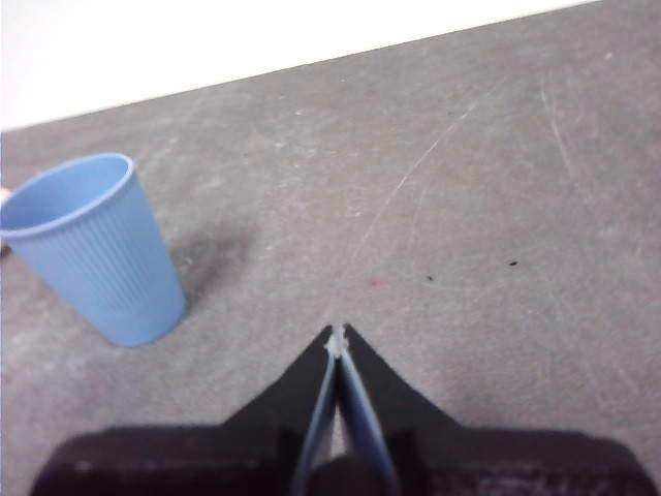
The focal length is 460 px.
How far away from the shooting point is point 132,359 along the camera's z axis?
30.1cm

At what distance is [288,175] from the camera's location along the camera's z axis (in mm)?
447

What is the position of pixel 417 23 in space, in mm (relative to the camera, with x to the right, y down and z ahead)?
(116, -327, 685)

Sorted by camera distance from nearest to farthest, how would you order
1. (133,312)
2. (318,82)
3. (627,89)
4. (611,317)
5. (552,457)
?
(552,457) < (611,317) < (133,312) < (627,89) < (318,82)

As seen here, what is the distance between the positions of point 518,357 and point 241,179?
1.040ft

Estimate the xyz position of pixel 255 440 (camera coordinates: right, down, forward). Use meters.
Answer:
(-0.010, 0.023, 0.056)

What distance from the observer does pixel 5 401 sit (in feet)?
0.97

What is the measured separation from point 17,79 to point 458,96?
2.200 feet

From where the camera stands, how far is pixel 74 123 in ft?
2.38

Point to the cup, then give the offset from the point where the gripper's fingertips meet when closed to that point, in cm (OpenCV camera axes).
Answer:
[98,249], offset (-13.2, -2.4, 12.4)

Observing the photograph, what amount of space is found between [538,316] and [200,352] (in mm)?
201

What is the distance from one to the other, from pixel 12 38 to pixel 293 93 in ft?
1.44

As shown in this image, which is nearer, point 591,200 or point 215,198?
point 591,200

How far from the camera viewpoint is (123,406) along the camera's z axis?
272 mm

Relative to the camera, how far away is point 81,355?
0.31 meters

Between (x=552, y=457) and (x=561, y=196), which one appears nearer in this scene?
(x=552, y=457)

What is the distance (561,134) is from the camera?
389 millimetres

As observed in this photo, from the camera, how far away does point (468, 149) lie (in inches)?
15.97
